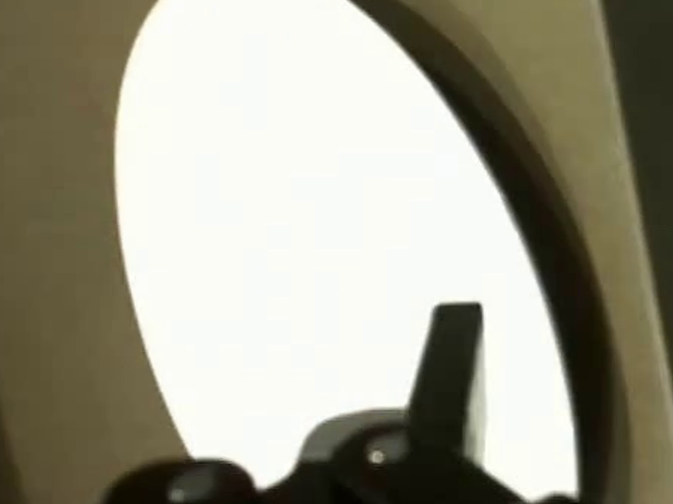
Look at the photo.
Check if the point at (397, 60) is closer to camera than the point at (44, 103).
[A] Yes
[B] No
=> [A] Yes
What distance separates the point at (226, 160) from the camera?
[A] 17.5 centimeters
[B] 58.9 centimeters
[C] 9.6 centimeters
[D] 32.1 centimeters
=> [D] 32.1 centimeters
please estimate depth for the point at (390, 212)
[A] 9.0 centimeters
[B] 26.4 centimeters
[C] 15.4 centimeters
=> [B] 26.4 centimeters
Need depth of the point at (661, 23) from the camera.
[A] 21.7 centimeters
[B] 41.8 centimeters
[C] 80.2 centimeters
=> [A] 21.7 centimeters
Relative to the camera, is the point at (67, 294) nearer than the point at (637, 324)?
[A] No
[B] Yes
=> [A] No
